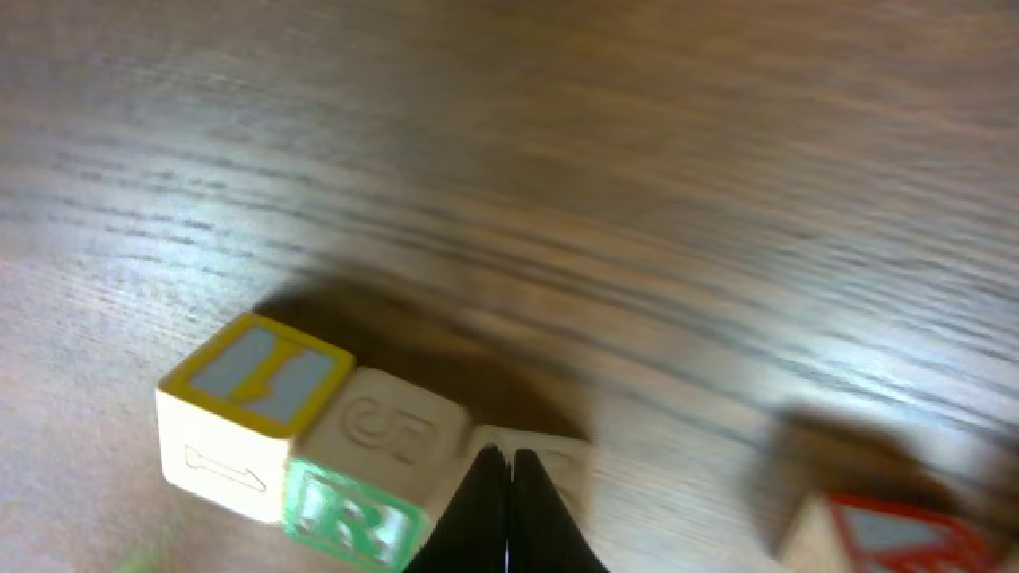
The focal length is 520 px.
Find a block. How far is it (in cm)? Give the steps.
Position in the image: (242, 397)
Edges: (199, 494), (281, 323)
Span in pixels = sqrt((281 - 199)**2 + (494 - 323)**2) = 190 px
Physical span ~ 4.1 cm
Depth = focal length * physical span / span in pixels = 520 * 4.1 / 190 = 11.2 cm
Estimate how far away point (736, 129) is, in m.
0.085
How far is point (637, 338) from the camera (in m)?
0.108
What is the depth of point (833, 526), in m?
0.108
